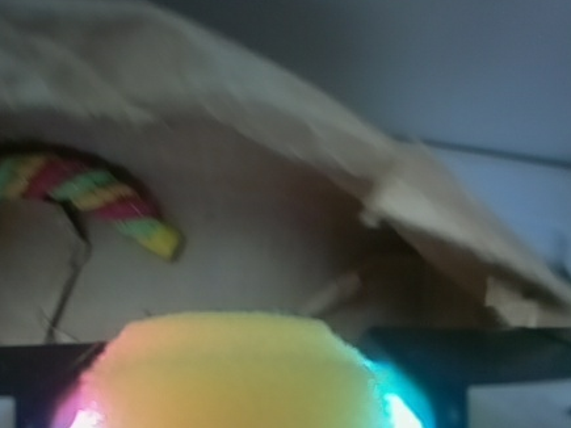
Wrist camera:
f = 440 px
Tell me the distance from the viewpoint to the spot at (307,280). About 19.5 cm.
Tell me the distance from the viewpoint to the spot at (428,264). About 19.1 cm.
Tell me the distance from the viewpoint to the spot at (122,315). About 18.4 cm.
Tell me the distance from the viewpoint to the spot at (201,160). About 17.8 cm.
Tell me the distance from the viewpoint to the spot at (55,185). About 16.6 cm.
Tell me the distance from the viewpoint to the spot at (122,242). About 18.9 cm.
